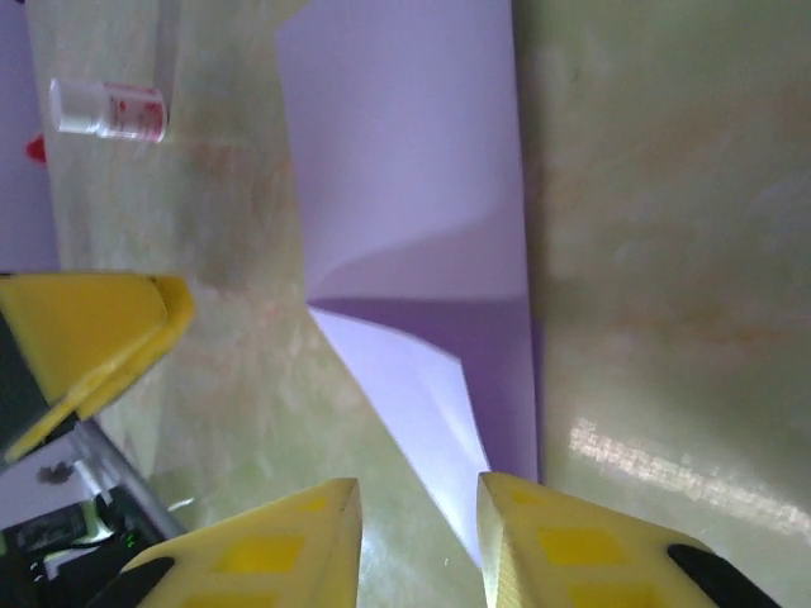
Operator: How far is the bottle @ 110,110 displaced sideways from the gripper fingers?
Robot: 16.0 centimetres to the left
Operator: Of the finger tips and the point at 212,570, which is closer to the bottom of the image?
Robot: the point at 212,570
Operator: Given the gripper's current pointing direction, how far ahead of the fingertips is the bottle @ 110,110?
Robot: ~20.9 centimetres
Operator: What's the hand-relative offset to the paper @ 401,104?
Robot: 0.4 centimetres to the left, 6.5 centimetres up, 9.5 centimetres forward
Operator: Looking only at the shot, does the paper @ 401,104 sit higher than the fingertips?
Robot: yes
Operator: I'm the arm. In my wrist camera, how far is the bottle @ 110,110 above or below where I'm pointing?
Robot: 5.7 centimetres up
